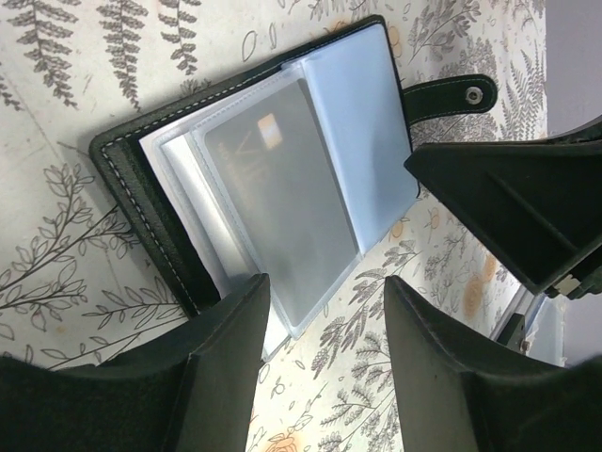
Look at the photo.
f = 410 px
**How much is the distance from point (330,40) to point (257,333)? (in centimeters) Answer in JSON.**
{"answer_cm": 12.8}

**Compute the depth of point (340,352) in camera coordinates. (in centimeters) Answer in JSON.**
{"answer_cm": 21.2}

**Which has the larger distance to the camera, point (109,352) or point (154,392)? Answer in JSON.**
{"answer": "point (109,352)"}

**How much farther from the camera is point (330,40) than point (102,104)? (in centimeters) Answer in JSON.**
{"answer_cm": 5.5}

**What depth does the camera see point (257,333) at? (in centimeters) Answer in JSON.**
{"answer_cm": 12.4}

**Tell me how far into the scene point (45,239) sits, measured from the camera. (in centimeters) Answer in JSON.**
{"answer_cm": 11.5}

